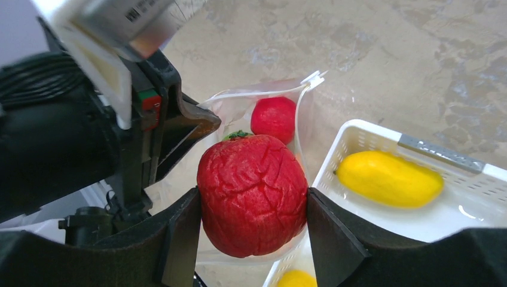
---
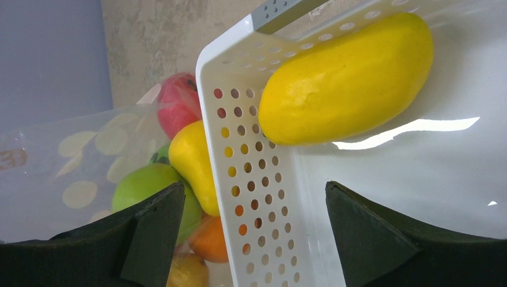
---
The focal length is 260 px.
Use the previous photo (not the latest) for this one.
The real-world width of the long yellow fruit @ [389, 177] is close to 0.061 meters.
